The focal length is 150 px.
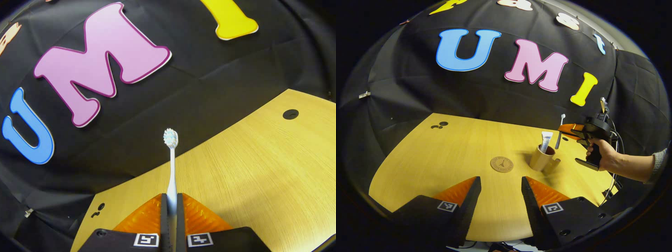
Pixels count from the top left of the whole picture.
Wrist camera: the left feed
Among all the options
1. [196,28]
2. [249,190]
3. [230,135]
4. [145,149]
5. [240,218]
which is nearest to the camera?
[240,218]

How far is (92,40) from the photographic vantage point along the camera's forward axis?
0.931 ft

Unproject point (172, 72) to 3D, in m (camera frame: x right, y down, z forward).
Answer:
(0.011, -0.154, 0.351)

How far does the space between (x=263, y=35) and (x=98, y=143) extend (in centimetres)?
66.1

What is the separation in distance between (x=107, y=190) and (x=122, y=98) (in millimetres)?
537

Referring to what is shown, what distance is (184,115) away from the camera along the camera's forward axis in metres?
0.416

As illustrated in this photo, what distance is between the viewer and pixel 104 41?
0.291 meters

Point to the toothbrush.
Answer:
(171, 168)

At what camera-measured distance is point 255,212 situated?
182 mm

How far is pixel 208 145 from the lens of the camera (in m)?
0.453

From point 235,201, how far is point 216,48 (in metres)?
0.412

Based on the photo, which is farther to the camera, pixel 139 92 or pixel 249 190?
pixel 139 92

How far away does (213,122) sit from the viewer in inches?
17.33

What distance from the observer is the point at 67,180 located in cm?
52.6

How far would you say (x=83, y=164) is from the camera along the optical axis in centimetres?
48.4

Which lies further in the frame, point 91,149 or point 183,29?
point 91,149

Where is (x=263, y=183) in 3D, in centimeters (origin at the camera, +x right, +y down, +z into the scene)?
(19.1, 12.7, 22.4)

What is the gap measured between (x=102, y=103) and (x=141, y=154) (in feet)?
0.767
